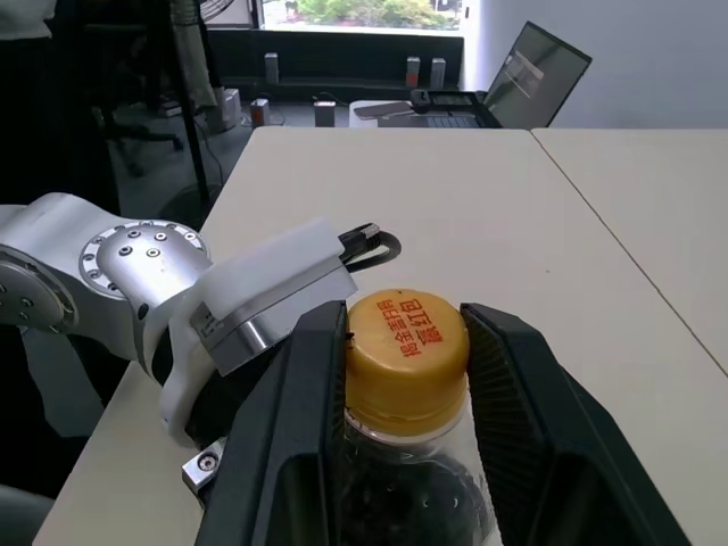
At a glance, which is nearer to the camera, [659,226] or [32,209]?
[32,209]

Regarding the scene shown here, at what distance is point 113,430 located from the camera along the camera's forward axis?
25.0cm

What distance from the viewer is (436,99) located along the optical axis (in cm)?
104.4

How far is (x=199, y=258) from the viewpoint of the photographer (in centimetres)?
21.6

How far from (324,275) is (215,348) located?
39mm

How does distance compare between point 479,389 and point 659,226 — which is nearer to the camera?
point 479,389

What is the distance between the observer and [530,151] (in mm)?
581

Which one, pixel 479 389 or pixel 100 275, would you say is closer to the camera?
pixel 479 389

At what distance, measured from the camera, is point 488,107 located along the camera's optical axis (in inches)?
39.24

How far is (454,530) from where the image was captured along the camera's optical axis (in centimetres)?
10.9

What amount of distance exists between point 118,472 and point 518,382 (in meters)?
0.238

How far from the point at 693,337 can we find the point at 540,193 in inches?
8.60

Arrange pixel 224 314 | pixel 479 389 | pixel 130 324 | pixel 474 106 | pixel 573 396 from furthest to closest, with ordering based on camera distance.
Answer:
pixel 474 106 > pixel 130 324 > pixel 224 314 > pixel 479 389 > pixel 573 396

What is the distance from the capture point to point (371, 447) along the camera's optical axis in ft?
0.333

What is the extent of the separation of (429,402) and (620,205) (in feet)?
1.541

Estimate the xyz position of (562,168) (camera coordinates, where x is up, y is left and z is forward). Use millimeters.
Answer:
(125, -245, 537)

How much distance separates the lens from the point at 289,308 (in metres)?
0.128

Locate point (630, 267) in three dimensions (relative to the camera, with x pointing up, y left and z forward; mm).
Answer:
(4, -232, 379)

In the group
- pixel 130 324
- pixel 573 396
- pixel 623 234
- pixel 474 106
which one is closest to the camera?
pixel 573 396

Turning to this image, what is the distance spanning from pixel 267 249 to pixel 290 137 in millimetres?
518

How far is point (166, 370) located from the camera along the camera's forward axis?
0.187 metres

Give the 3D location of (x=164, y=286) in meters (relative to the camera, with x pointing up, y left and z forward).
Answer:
(-0.006, 0.085, 0.195)

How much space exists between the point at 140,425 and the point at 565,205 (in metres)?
0.431
